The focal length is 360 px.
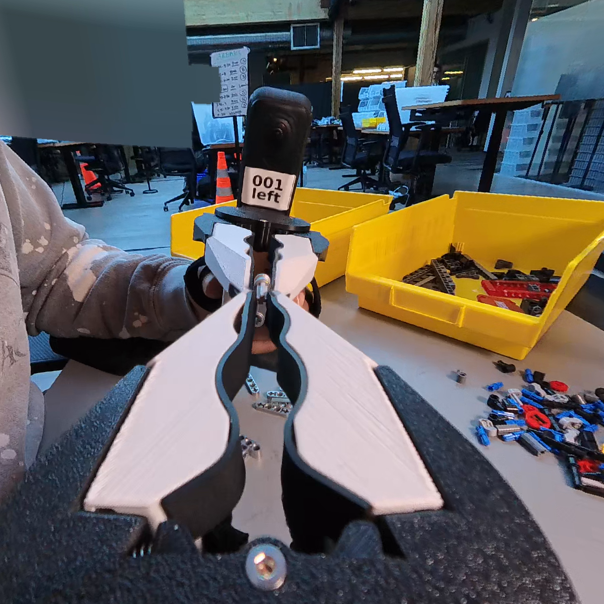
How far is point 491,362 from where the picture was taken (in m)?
0.371

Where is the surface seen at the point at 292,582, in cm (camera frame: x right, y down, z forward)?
(-0.1, 3.9, 4.7)

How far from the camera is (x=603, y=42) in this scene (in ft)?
14.698

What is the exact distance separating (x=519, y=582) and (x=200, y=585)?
47mm

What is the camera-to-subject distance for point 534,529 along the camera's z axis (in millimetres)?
62

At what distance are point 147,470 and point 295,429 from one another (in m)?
0.031

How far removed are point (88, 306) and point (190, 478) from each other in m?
0.365

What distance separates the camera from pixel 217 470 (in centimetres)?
6.5

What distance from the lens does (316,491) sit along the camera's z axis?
0.218 ft

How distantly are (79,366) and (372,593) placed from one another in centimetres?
39.9

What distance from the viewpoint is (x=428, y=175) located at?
154.43 inches

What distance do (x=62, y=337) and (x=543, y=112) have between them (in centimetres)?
638.4

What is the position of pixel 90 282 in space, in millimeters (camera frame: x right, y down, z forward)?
(-226, -18, 368)

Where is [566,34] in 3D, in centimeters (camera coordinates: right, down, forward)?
(298.7, -302.8, 487.3)

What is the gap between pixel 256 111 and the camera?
0.853ft

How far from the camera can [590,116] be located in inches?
189.72

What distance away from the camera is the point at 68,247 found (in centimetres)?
37.1
